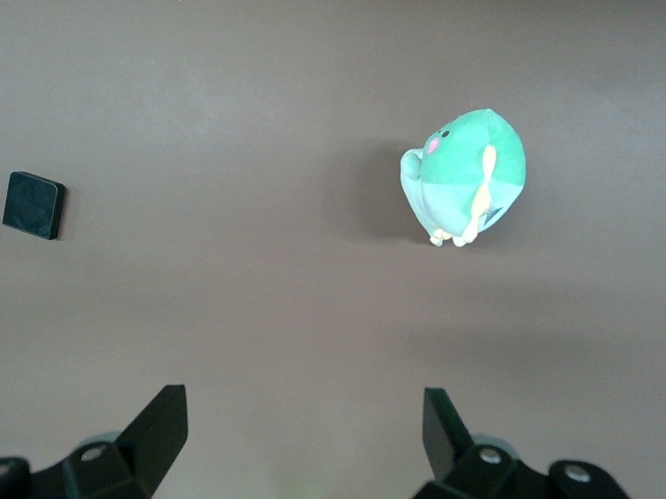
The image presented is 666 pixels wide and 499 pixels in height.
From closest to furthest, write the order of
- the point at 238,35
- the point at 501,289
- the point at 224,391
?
the point at 238,35, the point at 501,289, the point at 224,391

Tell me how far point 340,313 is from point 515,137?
33.4 cm

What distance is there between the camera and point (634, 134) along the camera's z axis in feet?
1.75

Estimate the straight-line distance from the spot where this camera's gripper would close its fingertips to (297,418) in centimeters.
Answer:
50.9

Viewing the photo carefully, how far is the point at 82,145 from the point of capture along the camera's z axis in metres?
0.57

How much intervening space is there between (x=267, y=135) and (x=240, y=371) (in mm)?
356

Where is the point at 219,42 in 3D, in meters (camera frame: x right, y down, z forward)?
(-0.158, -0.283, 0.540)

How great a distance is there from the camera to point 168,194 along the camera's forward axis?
22.83 inches

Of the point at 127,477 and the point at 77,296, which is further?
the point at 77,296

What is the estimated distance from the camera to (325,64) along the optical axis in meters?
0.54

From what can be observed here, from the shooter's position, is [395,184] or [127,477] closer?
[127,477]

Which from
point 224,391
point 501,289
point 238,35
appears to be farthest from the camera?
point 224,391

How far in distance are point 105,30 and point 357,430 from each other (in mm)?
683

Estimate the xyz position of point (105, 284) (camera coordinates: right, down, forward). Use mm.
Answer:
(-350, 51, 608)

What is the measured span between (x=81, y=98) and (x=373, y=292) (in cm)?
49.7

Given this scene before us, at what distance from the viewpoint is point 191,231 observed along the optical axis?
0.59m

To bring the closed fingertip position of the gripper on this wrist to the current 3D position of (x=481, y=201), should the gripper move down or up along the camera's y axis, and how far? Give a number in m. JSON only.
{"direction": "up", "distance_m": 0.107}

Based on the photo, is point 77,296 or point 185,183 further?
point 77,296

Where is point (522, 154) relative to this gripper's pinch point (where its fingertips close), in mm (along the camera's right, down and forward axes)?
(196, -156, 232)

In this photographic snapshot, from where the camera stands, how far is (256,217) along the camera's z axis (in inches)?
22.80

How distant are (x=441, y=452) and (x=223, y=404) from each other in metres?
0.58

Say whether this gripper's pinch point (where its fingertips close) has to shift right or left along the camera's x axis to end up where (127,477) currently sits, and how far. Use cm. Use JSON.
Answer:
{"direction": "left", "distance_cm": 4.6}

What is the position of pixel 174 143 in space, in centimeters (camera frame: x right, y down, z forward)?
(-22.8, -15.2, 56.7)

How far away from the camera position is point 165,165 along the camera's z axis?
573 millimetres

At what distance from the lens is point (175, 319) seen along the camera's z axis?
61.1 centimetres

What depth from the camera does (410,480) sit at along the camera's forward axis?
637 mm

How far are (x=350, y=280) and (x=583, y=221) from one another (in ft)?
1.10
